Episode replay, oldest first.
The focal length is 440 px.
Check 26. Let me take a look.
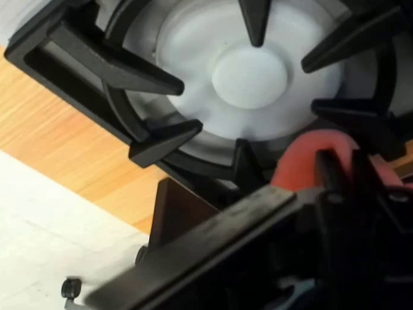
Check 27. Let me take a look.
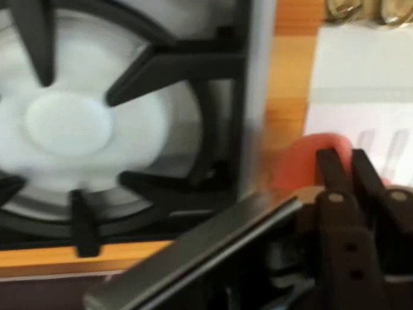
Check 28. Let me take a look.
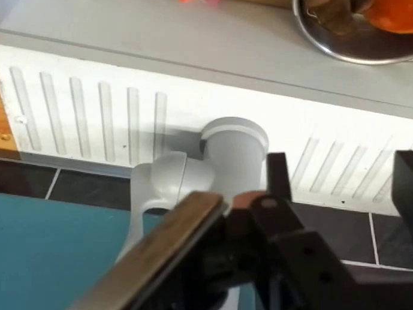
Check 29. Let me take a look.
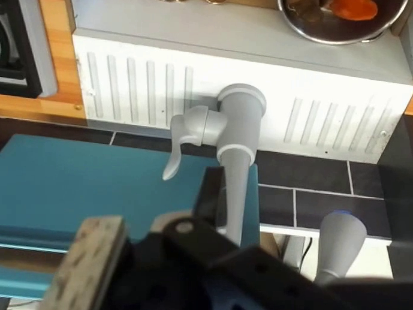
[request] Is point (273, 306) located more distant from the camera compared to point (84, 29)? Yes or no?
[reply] No
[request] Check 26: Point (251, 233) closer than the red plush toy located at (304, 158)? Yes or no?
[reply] Yes
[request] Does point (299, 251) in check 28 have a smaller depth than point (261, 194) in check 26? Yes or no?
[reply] Yes
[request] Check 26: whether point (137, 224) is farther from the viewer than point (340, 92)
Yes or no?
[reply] Yes
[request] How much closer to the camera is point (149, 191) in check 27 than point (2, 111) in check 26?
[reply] 2.0 inches
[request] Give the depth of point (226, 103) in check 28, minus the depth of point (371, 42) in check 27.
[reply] 1.8 inches
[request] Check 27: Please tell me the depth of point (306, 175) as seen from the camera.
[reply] 6.3 inches
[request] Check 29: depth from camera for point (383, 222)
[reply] 16.9 inches
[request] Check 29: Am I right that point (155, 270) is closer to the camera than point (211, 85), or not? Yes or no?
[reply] Yes
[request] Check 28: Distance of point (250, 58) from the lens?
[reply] 11.5 inches
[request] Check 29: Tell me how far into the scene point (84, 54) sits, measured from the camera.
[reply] 16.8 inches
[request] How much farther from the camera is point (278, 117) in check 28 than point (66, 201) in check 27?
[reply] 3.6 inches
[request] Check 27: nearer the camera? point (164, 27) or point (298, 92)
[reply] Point (164, 27)
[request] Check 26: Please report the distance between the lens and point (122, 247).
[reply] 59.9 inches
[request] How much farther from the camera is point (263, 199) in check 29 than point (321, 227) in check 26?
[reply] 13.5 inches
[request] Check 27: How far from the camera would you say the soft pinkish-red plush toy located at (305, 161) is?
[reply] 6.4 inches
